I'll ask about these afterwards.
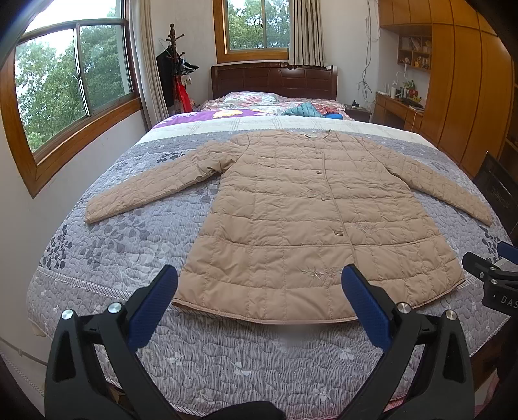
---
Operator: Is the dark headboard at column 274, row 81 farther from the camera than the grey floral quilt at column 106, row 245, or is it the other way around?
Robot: Probably the dark headboard.
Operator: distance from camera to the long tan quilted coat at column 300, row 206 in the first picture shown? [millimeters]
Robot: It's about 358 millimetres away.
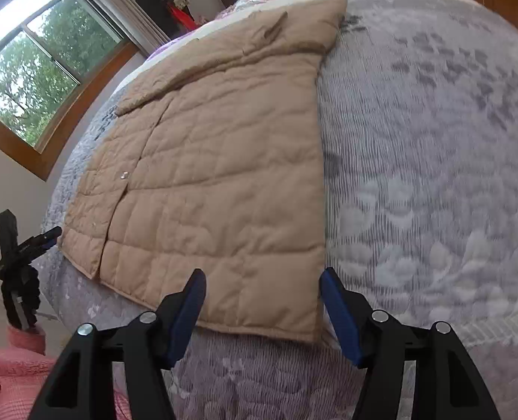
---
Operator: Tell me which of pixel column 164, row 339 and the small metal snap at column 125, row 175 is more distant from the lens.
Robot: The small metal snap at column 125, row 175 is more distant.
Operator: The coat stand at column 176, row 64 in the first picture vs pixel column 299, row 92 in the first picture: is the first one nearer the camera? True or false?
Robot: True.
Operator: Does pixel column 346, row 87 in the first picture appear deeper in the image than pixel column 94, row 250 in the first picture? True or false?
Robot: True.
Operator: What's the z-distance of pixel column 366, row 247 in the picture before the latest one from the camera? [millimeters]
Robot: Looks like 283 millimetres.
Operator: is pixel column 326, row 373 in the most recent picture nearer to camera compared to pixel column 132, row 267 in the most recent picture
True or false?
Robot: True.
